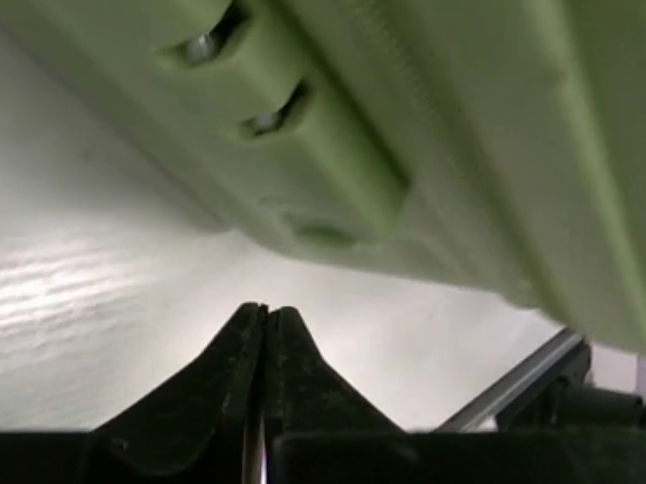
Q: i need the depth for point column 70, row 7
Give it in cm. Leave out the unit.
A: 10.4
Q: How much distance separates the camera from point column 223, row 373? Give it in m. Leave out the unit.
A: 0.103
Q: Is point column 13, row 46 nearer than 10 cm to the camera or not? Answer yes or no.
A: no
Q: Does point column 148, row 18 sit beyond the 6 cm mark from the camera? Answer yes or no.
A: yes
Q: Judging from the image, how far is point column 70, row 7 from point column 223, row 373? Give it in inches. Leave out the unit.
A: 2.4
